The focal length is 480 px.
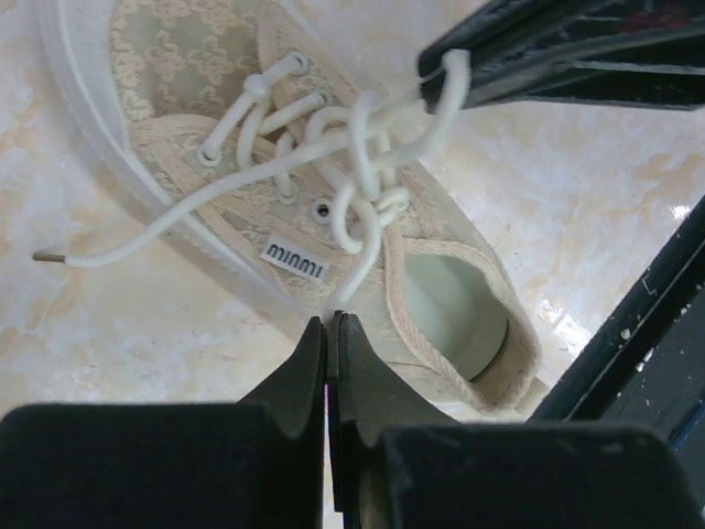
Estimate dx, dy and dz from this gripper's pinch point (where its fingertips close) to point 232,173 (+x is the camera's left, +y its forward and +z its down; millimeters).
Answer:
(38, 23, -52)

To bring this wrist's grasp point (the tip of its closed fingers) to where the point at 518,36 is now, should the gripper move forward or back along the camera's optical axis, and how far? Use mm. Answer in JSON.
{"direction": "back", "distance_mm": 38}

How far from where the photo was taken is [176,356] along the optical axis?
22.5 centimetres

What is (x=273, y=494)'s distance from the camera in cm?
3.7

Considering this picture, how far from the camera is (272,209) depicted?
0.568 feet

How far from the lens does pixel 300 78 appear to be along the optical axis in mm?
175

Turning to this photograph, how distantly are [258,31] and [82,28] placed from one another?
5.8 cm

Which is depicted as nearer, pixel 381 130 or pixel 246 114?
pixel 381 130

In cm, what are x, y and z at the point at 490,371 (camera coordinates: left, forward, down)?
(-5.9, 20.6, 4.6)

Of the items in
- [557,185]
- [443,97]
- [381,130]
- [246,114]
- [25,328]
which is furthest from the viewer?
[557,185]

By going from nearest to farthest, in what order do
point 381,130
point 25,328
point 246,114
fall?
point 381,130 → point 246,114 → point 25,328

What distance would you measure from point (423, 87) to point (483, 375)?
13.0cm

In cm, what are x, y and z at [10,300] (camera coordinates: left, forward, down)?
(14.9, 20.1, 1.6)

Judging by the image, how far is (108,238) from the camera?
209 millimetres

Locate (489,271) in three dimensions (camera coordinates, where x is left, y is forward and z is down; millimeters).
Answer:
(-52, 183, 3)

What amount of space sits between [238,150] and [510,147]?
160 mm

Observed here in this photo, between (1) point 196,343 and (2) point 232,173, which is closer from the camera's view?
(2) point 232,173

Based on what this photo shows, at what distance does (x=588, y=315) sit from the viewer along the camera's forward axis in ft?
0.967

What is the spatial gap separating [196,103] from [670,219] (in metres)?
0.287

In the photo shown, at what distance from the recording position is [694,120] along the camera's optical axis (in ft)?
0.970

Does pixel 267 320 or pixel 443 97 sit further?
pixel 267 320

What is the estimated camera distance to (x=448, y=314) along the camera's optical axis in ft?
0.715

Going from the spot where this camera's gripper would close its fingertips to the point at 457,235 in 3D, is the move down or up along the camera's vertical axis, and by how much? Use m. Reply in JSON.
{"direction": "up", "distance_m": 0.030}

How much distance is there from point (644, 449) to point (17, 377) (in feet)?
0.804

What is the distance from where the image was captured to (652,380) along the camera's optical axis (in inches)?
12.34

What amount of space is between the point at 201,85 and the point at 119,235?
7.9 cm

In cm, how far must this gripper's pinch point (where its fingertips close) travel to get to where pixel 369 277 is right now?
2.9
